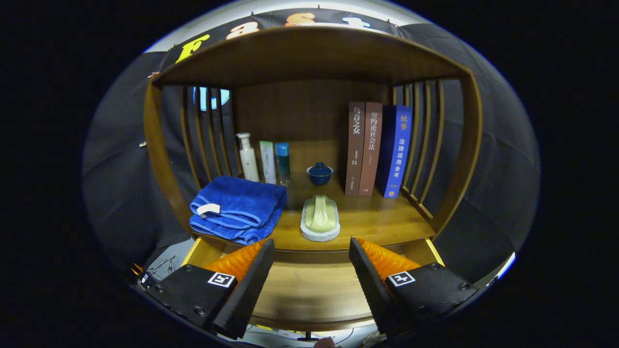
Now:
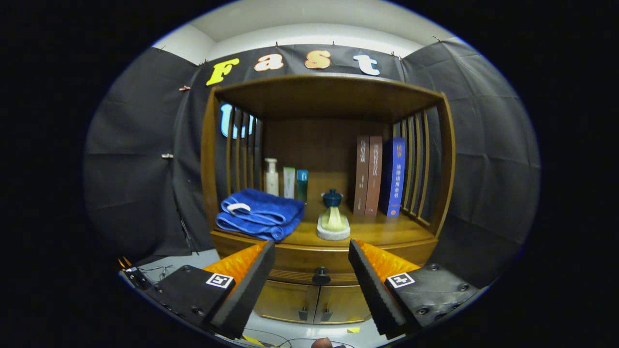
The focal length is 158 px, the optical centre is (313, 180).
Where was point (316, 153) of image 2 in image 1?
[298, 120]
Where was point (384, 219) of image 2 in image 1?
[381, 202]
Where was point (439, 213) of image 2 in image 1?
[448, 208]
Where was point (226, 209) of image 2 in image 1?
[196, 211]
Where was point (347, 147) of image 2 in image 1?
[337, 110]
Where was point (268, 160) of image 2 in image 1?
[239, 136]
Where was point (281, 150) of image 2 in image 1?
[256, 119]
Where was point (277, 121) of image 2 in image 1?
[248, 87]
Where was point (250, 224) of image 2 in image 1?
[224, 228]
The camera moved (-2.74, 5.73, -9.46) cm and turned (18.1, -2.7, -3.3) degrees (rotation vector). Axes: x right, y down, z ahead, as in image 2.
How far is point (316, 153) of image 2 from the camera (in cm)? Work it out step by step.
Same point in image 1: (298, 120)
Lens distortion: too large to triangulate
Estimated depth ≈ 61.6 cm
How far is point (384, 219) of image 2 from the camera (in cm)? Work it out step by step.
Same point in image 1: (381, 202)
Lens distortion: too large to triangulate
Estimated depth ≈ 41.6 cm
